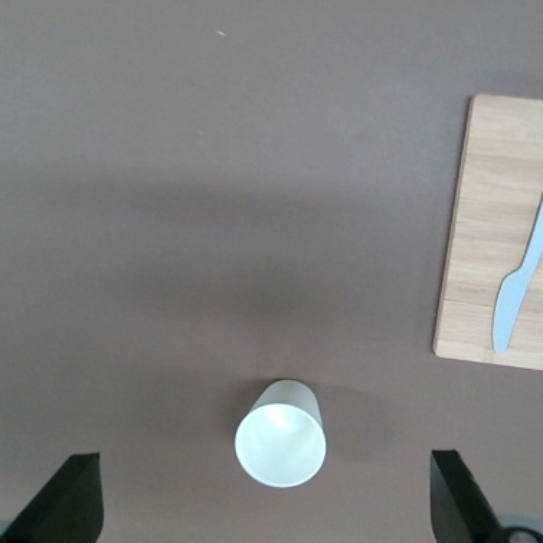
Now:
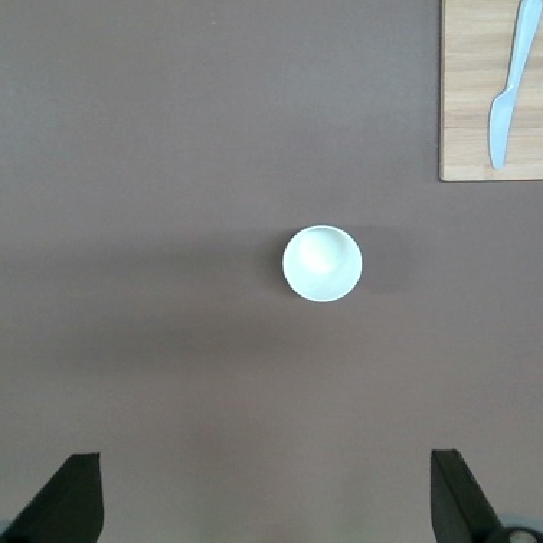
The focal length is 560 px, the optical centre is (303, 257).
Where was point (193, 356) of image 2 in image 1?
[132, 496]
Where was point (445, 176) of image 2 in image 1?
[438, 351]
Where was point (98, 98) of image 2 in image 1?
[63, 206]
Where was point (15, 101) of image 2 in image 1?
out of view
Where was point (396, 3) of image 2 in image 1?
[410, 153]
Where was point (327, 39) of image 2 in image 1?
[326, 181]
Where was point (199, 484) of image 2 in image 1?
out of view
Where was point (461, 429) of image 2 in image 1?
out of view
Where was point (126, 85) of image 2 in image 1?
[95, 197]
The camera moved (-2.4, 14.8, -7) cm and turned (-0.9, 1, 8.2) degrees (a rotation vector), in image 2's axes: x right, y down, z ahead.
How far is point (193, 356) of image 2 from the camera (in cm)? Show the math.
In image 1: (132, 496)
Lens distortion: small
Corrected for the turn = (132, 496) rotated by (0.9, -1, -8.2) degrees = (158, 509)
Disparity in y = 509 - 356 = 153 px
Pixels from centre = 509 - 257 = 252 px
Depth = (focal length * move down - pixels from centre * move ahead) / disparity = (560 * 14.8 - 252 * (-7)) / 153 = (8288 - (-1764)) / 153 = 10052 / 153 = 65.7 cm
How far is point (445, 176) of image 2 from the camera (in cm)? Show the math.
In image 1: (438, 351)
Lens distortion: small
Corrected for the turn = (438, 351) rotated by (0.9, -1, -8.2) degrees = (439, 322)
Disparity in y = 322 - 176 = 146 px
Pixels from centre = 322 - 257 = 65 px
Depth = (focal length * move down - pixels from centre * move ahead) / disparity = (560 * 14.8 - 65 * (-7)) / 146 = (8288 - (-455)) / 146 = 8743 / 146 = 59.9 cm
